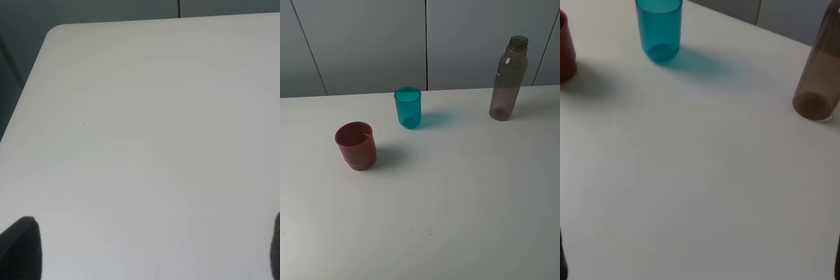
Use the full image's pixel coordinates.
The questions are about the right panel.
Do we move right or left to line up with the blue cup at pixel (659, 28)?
left

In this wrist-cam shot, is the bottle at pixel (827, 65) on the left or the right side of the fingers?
right

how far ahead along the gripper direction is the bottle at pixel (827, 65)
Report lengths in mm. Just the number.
332

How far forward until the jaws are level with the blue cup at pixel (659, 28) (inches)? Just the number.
17.6

